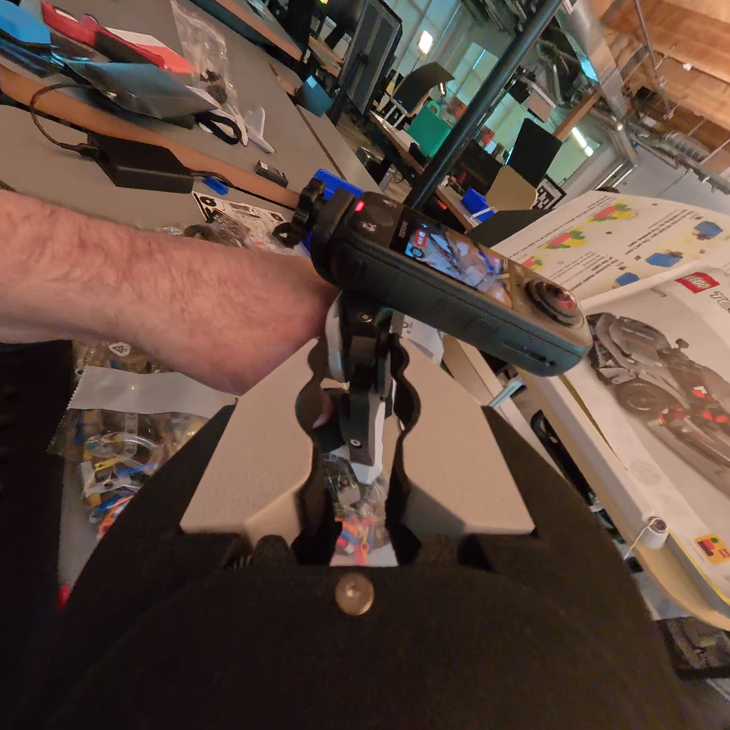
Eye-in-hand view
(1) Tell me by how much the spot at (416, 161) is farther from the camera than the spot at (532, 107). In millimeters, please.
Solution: 453
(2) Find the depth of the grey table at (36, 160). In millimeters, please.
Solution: 357
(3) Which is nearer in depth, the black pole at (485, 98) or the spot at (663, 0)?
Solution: black pole at (485, 98)
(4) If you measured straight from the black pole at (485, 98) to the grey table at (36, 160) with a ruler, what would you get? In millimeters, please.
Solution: 972
